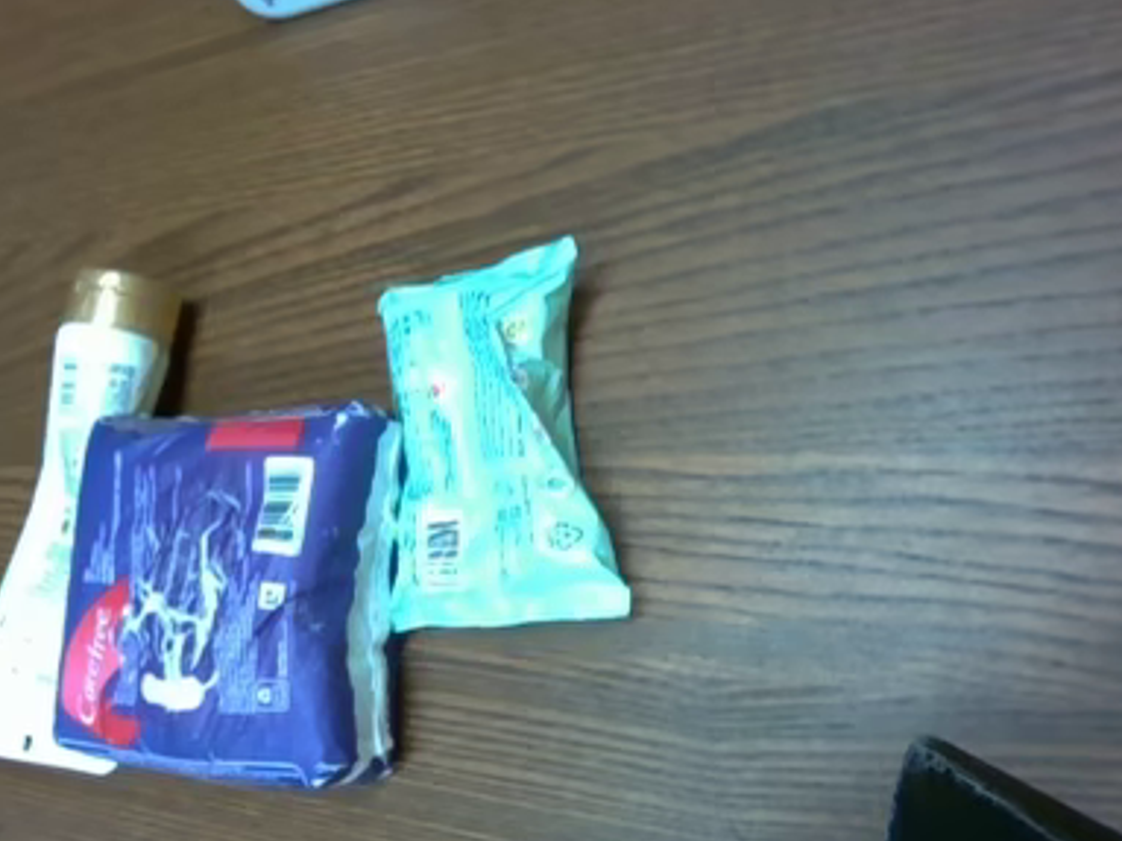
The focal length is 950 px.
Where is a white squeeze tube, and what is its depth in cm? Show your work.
Position in the image: (124, 312)
Edges: (21, 761), (102, 269)
Span in the image = sqrt((102 - 21)^2 + (761 - 269)^2) = 499 px
Physical span: about 21.0 cm
Depth = focal length * physical span / span in the image = 950 * 21.0 / 499 = 40.0 cm
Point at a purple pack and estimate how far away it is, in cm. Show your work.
Position in the image: (221, 684)
Edges: (222, 779), (232, 421)
Span in the image = sqrt((232 - 222)^2 + (779 - 421)^2) = 358 px
Physical span: about 12.1 cm
Depth = focal length * physical span / span in the image = 950 * 12.1 / 358 = 32.1 cm
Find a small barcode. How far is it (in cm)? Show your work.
Position in the image: (288, 470)
Edges: (277, 551), (290, 458)
Span in the image = sqrt((290 - 277)^2 + (551 - 458)^2) = 94 px
Physical span: about 3.1 cm
Depth = focal length * physical span / span in the image = 950 * 3.1 / 94 = 31.3 cm
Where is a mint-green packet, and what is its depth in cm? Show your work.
Position in the image: (508, 558)
Edges: (489, 266), (512, 623)
Span in the image = sqrt((512 - 489)^2 + (623 - 266)^2) = 358 px
Physical span: about 12.2 cm
Depth = focal length * physical span / span in the image = 950 * 12.2 / 358 = 32.4 cm
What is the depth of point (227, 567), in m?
0.32
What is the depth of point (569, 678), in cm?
32.5
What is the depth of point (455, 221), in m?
0.38
